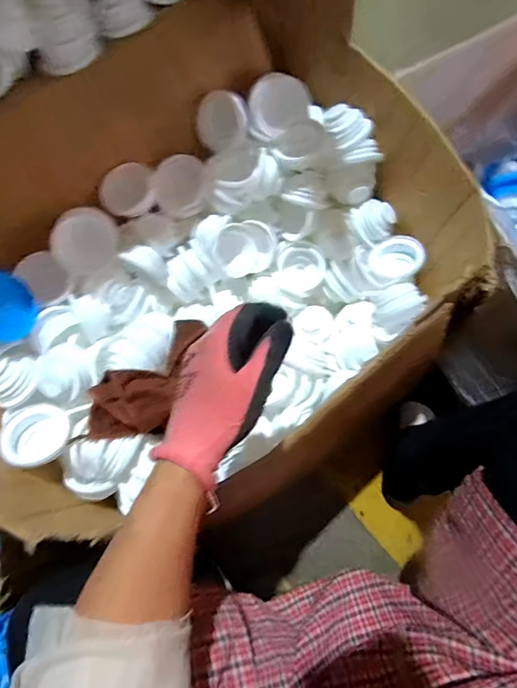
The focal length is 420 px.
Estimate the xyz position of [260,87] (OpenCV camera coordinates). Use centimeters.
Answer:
(0.2, -34.2, 55.7)

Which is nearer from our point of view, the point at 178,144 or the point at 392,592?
the point at 392,592

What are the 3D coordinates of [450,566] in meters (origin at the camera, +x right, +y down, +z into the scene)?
(0.195, 0.226, 0.424)

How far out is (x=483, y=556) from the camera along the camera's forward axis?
1.268ft

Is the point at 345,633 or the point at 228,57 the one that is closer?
the point at 345,633

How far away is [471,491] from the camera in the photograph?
41.5cm

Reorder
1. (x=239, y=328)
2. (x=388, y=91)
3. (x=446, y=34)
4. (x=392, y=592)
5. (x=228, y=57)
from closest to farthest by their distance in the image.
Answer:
(x=239, y=328), (x=392, y=592), (x=388, y=91), (x=228, y=57), (x=446, y=34)

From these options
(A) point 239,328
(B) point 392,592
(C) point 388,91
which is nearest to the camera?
(A) point 239,328

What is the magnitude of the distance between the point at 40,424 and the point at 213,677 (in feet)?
1.076

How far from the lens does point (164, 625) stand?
268 mm

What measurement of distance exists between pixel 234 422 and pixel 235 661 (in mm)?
233

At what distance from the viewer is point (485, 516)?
0.391m

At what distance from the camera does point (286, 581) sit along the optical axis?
699mm

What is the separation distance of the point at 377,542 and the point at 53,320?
630 mm

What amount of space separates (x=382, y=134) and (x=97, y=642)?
607 mm

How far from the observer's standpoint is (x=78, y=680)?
24.7 cm

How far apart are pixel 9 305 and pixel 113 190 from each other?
196 mm

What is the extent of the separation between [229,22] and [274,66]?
7.9cm

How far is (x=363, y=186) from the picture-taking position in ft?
1.919

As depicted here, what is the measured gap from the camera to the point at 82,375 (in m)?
0.489

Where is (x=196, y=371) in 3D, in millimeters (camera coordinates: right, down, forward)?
(-44, 19, 295)

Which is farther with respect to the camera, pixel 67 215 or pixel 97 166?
pixel 97 166

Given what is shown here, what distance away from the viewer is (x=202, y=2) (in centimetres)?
55.8
